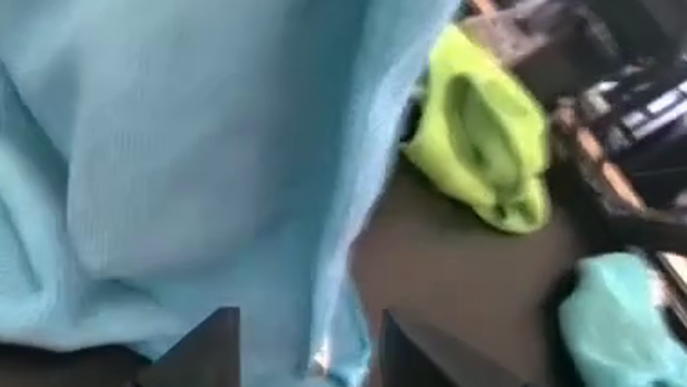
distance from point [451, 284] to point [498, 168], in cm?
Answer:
8.9
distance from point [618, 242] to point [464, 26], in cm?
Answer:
23.5
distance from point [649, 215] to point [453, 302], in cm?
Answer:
29.6
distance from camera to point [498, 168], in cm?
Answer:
39.3
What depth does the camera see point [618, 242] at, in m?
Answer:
0.557
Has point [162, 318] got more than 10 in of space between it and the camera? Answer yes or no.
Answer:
No.
